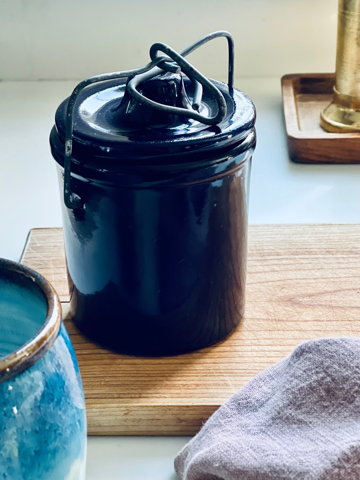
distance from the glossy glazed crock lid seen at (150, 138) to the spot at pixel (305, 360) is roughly 131 millimeters
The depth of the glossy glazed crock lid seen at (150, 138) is 451 millimeters.
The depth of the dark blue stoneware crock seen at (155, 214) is 464 millimeters.
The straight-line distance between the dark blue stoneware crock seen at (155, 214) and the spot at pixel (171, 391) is 95 millimeters.
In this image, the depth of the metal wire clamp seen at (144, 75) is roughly 473 millimeters.
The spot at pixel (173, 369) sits 500 millimeters from the camera.
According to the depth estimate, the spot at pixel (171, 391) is 484 millimeters from the camera.
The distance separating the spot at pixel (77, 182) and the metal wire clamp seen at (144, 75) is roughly 65 millimeters.
